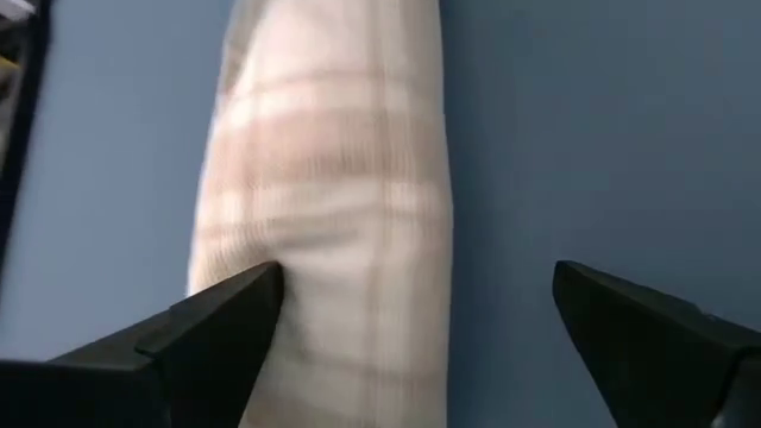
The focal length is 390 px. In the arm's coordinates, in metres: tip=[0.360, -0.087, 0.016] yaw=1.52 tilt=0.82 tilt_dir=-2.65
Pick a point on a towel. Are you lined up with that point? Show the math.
Towel: at (327, 226)
Where the gripper would land if lowered straight down: (419, 285)
Gap right in the picture ≈ -0.019 m
Gap up in the picture ≈ 0.015 m
Picture right, in the arm's axes = (cos(yaw), sin(yaw)) = (cos(1.52), sin(1.52)) = (0.051, 0.999)
Picture up, in the arm's axes = (-sin(yaw), cos(yaw)) = (-0.999, 0.051)
Move = gap right · picture right + gap up · picture up = -0.019 · (0.051, 0.999) + 0.015 · (-0.999, 0.051) = (-0.016, -0.018) m
Target = tip + move = (0.360, -0.087) + (-0.016, -0.018) = (0.344, -0.105) m
Distance to move = √((-0.016)² + (-0.018)²) = 0.024 m
Lined up (within 0.02 m)? 0.024 ≥ 0.02, so no
